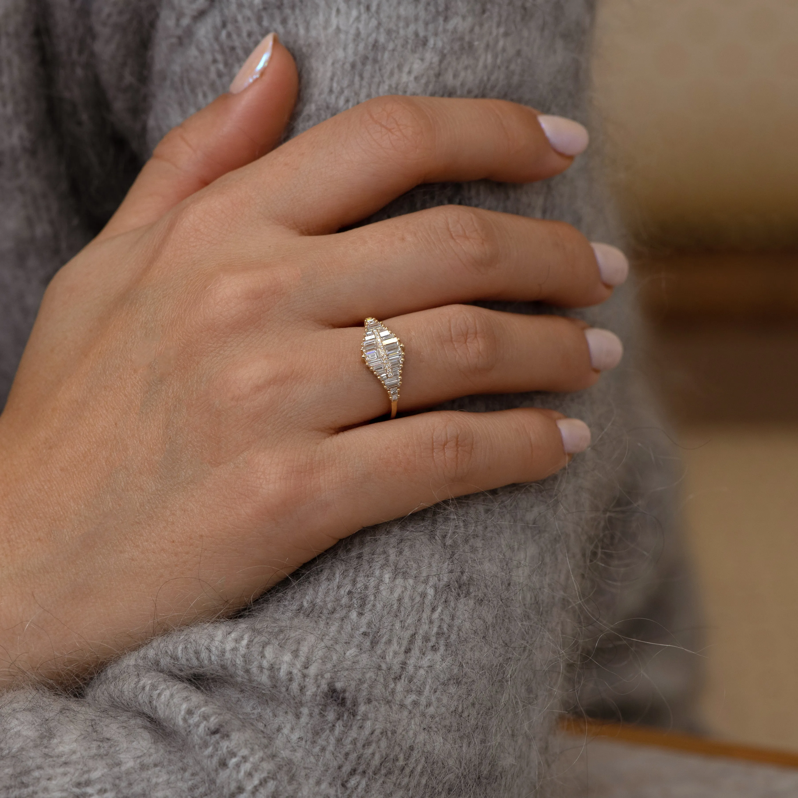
Determine the distance from the surface at 316,320 to the marquise-shaped ring setting at 384,358. Answer in centimetres.
Answer:
1.6 centimetres.
From this vantage point, how far off is the marquise-shaped ring setting (centimetres)?
Answer:
17.9 centimetres.
What depth does the camera see the surface at 316,320 at (centimetres)?
Answer:
18.4 centimetres.
I need the actual distance from the surface at 540,685 to the surface at 116,550, not the on-screen one. Answer in centimetres.
Answer:
8.4 centimetres.
If I'm looking through this camera, how far away is the surface at 274,495 (centimetres)?
Answer:
17.5 centimetres.
how far away is the surface at 540,685 from the camera in this shot
Answer in centimetres.
Answer:
19.0 centimetres.
Checking: how far is the surface at 116,550 from my camera right now (centimetres)?
Answer:
18.4 centimetres.
